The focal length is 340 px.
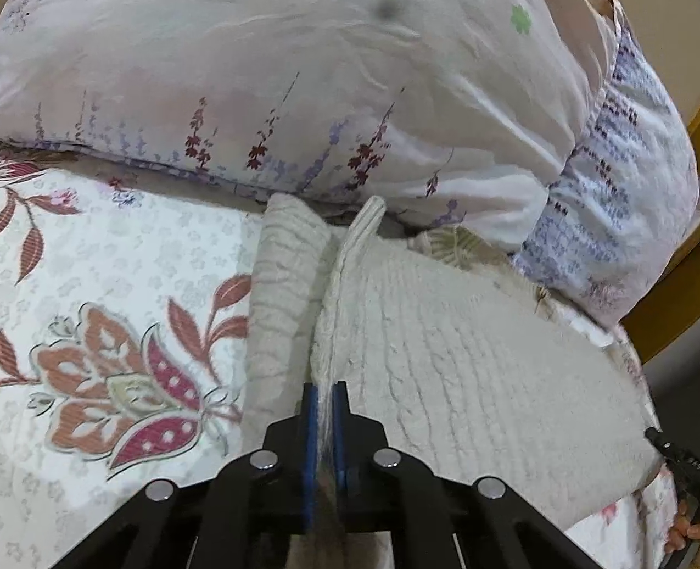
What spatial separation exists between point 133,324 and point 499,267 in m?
0.310

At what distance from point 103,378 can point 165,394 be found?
2.8 cm

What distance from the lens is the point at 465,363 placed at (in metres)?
0.187

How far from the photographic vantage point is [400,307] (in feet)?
0.642

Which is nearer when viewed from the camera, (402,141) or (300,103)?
(300,103)

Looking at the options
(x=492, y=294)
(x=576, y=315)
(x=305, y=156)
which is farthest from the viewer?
(x=576, y=315)

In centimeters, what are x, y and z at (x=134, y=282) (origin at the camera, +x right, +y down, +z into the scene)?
(-10.6, -0.3, 14.4)

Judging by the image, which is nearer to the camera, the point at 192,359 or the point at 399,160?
the point at 192,359

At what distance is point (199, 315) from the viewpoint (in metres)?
0.152

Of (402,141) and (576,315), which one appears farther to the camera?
(576,315)

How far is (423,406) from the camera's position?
0.509ft

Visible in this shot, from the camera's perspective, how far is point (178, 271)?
6.37 inches

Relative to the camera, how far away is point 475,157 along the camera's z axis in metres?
0.228

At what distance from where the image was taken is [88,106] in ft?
0.430

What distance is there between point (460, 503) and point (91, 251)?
0.192 metres

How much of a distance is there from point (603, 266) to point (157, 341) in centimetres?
52.1

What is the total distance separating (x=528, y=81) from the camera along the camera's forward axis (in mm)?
189

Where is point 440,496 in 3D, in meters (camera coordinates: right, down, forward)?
(0.020, 0.045, 0.061)

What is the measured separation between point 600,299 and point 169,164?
58.6 cm

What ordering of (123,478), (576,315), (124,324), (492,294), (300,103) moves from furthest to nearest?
1. (576,315)
2. (492,294)
3. (300,103)
4. (124,324)
5. (123,478)

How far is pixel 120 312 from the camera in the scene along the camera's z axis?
0.426 feet

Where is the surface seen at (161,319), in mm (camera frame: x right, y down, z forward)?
(-87, 15, 140)

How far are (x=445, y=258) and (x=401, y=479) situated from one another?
221 mm
